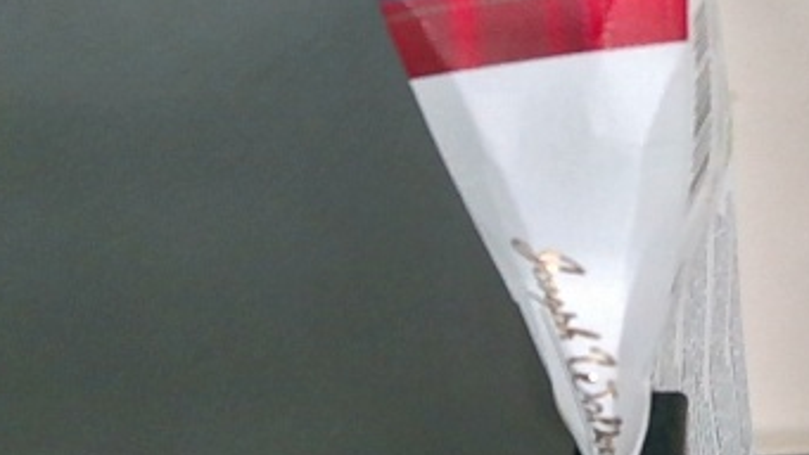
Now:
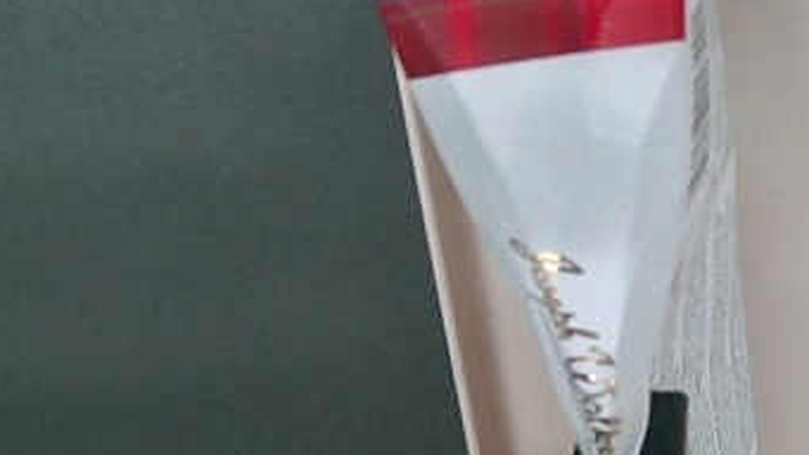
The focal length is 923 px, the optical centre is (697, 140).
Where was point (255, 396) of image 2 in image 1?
[386, 213]
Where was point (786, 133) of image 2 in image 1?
[802, 59]
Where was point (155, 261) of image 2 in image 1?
[325, 103]
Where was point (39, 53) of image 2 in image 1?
out of view
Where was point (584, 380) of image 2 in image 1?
moved
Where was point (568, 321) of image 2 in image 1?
moved
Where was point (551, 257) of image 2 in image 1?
moved
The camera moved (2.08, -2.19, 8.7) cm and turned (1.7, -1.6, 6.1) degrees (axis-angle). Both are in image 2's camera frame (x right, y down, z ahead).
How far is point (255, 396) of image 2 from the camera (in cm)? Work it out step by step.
In image 1: (386, 213)
Lens distortion: small
Without the rotation = (386, 213) rotated by (-1.7, 1.6, -6.1) degrees = (424, 271)
Disparity in x = 424 - 255 = 169 px
Pixels from centre = 424 - 697 = -273 px
Depth = (focal length × move right - pixels from centre × move ahead) / disparity = (923 × 2.08 - (-273) × 8.7) / 169 = (1919.84 - (-2375.1)) / 169 = 4294.94 / 169 = 25.4 cm
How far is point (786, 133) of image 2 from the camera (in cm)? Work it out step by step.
In image 1: (802, 59)
Lens distortion: small
Without the rotation = (802, 59) rotated by (-1.7, 1.6, -6.1) degrees = (820, 74)
Disparity in y = 74 - 133 = -59 px
Pixels from centre = 74 - 140 = -66 px
Depth = (focal length × move down - pixels from centre × move ahead) / disparity = (923 × (-2.19) - (-66) × 8.7) / (-59) = (-2021.37 - (-574.2)) / (-59) = -1447.17 / (-59) = 24.5 cm
